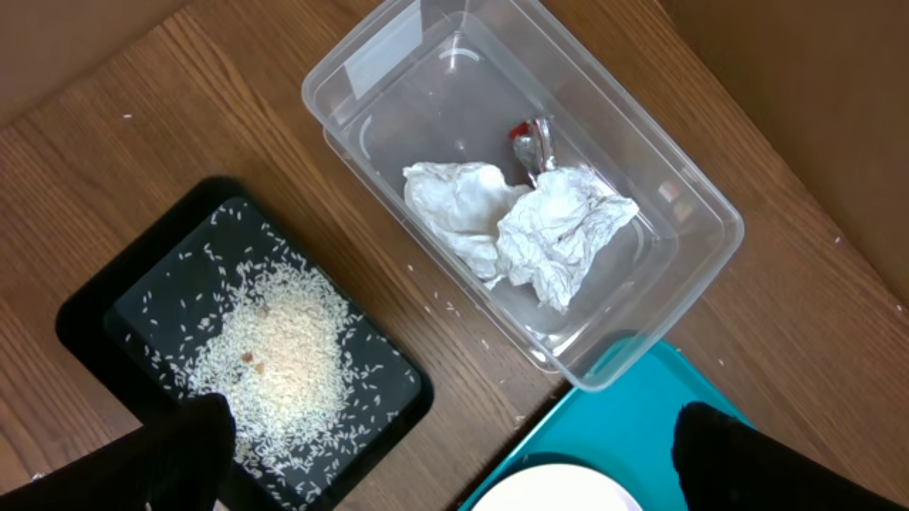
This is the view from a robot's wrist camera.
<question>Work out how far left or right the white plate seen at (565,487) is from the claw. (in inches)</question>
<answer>right by 3.9 inches</answer>
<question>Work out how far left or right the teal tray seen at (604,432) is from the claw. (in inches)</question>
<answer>right by 5.5 inches</answer>
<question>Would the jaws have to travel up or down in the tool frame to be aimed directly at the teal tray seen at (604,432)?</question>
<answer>down</answer>
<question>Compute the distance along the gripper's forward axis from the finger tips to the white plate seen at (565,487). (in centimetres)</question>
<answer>about 21.1 centimetres</answer>
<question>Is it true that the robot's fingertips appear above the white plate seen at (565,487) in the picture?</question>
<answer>yes</answer>
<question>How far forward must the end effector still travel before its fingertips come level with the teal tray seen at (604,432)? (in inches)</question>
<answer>about 9.7 inches</answer>
